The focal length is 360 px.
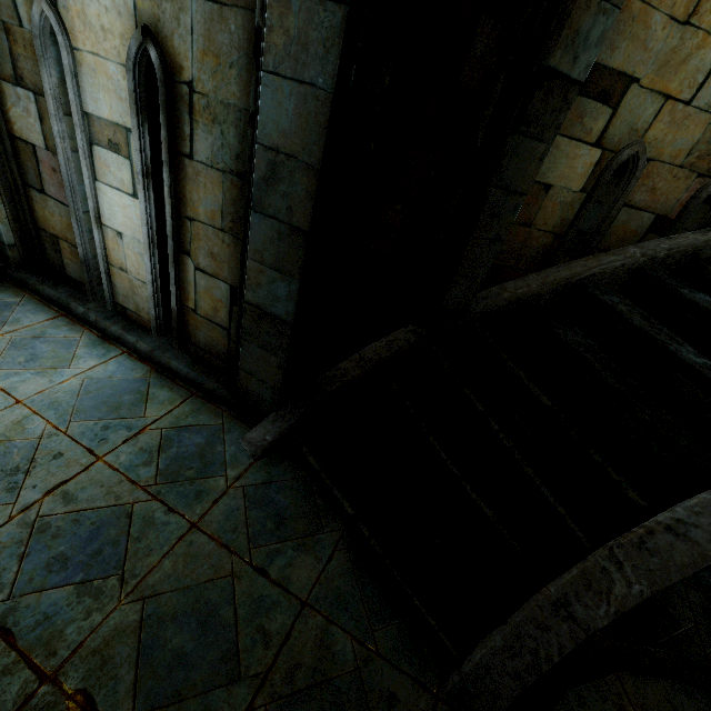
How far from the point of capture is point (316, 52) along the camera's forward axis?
1.81 metres

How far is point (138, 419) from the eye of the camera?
311cm

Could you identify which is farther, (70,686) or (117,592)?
(117,592)

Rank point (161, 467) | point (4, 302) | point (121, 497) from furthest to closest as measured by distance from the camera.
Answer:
point (4, 302), point (161, 467), point (121, 497)

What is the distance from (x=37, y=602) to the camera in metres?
2.01

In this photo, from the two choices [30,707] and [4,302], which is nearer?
[30,707]

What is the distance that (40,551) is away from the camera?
220 cm

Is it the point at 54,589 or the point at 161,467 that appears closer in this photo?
the point at 54,589

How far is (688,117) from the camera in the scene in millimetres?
2986

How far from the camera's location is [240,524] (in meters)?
2.62

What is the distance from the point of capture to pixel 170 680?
1.90 metres

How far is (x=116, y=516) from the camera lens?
8.07 feet

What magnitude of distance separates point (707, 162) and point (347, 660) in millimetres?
4880

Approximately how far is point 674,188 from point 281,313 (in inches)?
149

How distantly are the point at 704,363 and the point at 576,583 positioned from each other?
5.67 feet

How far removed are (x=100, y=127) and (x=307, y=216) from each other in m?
2.11

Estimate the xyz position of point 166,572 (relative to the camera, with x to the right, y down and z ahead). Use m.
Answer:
(-1.21, 1.39, 2.27)

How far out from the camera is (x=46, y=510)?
238 centimetres

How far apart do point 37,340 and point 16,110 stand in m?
2.09

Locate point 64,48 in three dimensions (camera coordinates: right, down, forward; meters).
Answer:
(-2.14, -2.27, 2.62)

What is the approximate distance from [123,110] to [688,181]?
4855 millimetres

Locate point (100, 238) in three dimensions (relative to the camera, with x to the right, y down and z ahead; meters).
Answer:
(-2.48, -1.14, 3.46)

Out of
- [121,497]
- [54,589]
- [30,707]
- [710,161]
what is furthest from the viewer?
[710,161]
